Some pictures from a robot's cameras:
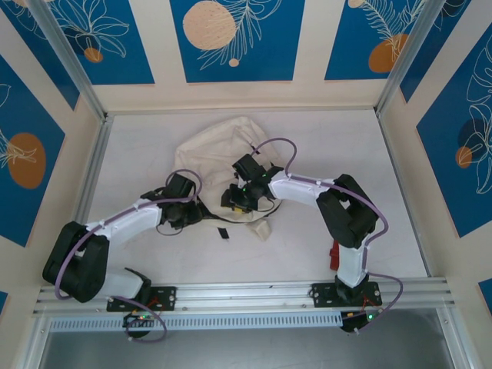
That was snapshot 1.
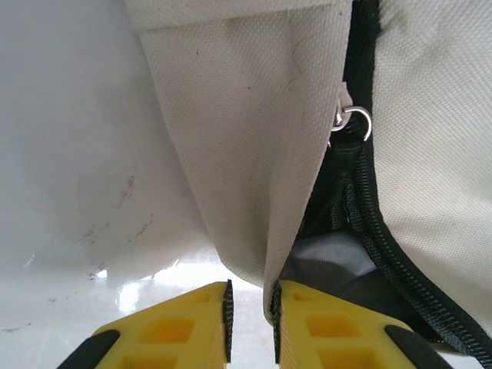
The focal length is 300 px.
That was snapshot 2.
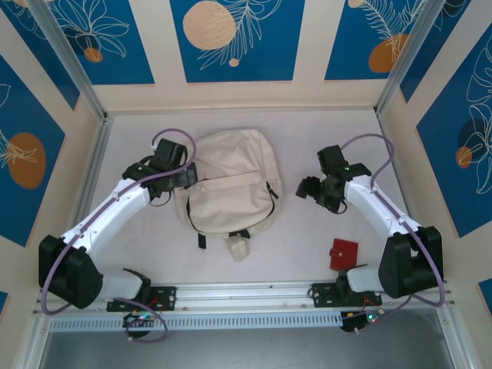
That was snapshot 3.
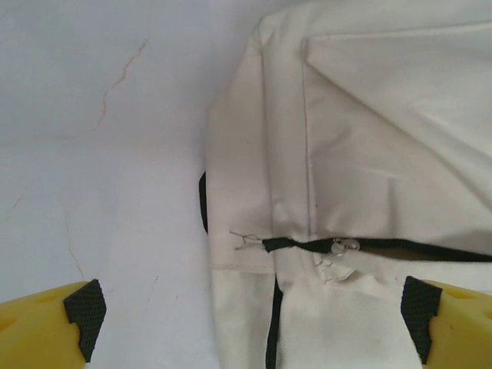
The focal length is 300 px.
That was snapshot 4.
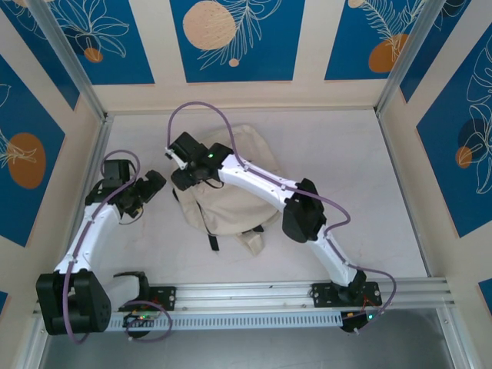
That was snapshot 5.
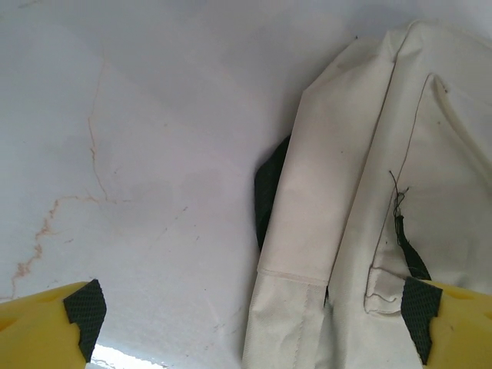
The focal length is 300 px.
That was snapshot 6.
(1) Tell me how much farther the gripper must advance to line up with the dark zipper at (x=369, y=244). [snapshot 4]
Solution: 86 millimeters
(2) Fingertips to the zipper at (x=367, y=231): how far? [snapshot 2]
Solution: 43 millimeters
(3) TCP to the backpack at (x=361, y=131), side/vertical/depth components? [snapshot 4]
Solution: 76 millimeters to the right; 12 millimeters up; 134 millimeters forward
